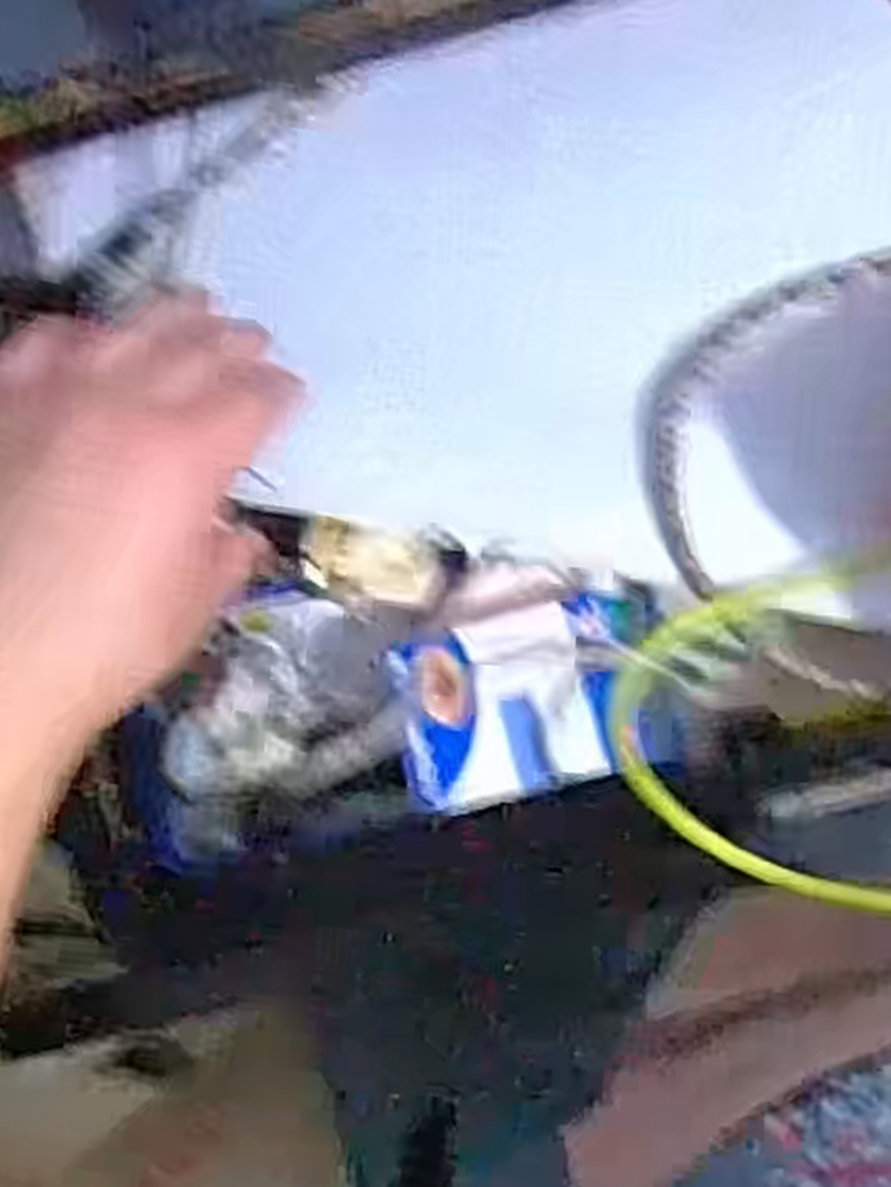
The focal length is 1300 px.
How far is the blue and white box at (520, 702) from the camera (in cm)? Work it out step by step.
Opposite edges: (402, 698), (623, 643)
True span ≈ 7.5 cm
Apparent span = √((623 - 402)² + (698 - 643)²) = 228 px
Distance from the camera = focal length · true span / apparent span = 1300 · 7.5 / 228 = 42.8 cm
